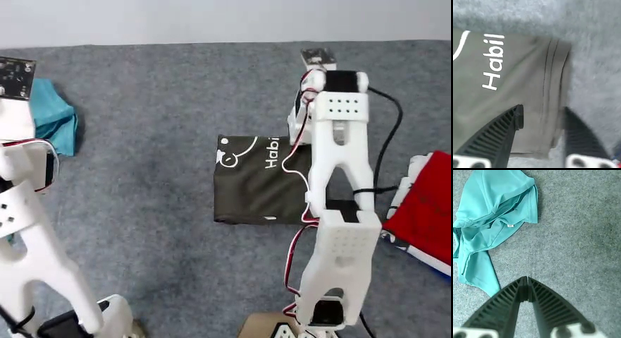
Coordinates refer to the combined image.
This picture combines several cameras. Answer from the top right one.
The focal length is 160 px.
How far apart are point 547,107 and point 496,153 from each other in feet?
0.428

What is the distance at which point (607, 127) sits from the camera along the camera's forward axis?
222 mm

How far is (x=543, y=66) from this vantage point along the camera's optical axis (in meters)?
0.179

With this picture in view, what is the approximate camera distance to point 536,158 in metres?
0.238

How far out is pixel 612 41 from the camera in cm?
18.0

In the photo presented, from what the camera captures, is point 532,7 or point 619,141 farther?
point 619,141

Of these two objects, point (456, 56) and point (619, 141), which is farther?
point (619, 141)

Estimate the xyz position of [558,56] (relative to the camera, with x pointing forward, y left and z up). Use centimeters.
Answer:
(18.0, -2.4, 3.1)

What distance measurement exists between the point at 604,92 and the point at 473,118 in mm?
170

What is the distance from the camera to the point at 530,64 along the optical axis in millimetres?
175

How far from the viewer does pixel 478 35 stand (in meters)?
0.174

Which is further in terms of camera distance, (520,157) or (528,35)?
(520,157)

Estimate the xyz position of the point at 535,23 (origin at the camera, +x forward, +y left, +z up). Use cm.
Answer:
(17.2, 0.2, 6.5)

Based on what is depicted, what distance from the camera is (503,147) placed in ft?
0.296

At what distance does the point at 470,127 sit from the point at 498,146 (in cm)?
13.5

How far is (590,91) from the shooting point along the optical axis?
202 mm

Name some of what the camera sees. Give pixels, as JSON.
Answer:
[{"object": "dark shirt", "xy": [481, 90]}]
